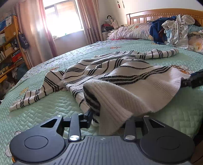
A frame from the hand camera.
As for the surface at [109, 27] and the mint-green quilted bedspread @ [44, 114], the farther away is the surface at [109, 27].
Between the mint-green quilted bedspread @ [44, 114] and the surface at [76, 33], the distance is 9 feet.
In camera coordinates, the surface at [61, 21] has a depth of 7 feet.
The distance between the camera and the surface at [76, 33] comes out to 7 feet.
